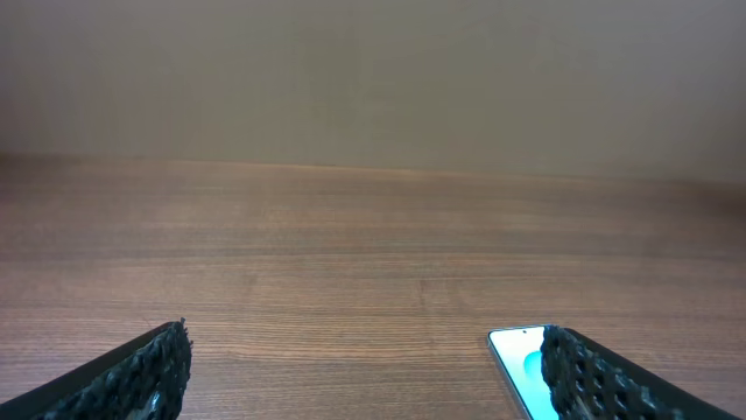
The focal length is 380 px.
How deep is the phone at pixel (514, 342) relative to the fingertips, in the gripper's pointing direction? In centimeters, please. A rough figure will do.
The phone at pixel (514, 342) is 16 cm ahead.
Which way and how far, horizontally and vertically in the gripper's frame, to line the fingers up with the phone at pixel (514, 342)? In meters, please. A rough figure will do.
It's 0.12 m right and 0.16 m down.
